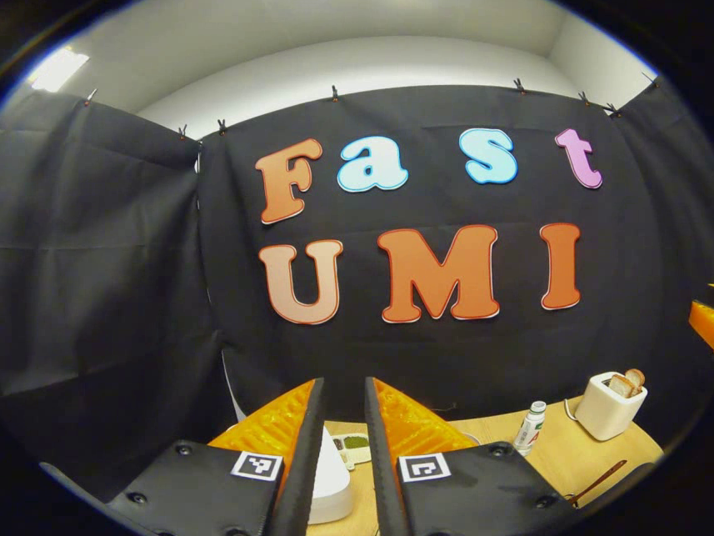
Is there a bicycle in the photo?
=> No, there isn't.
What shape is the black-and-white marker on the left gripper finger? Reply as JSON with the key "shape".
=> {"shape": "square"}
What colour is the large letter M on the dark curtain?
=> The letter M is orange.
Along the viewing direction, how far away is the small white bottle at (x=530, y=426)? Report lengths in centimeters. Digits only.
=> 39.5
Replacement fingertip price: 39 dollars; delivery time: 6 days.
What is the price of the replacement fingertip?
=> The replacement fingertip costs 39 dollars.
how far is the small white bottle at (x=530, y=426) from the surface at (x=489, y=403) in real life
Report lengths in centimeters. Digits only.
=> 29.5
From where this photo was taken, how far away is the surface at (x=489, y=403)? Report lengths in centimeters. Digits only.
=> 67.3
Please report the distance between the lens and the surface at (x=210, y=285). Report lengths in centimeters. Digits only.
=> 97.6
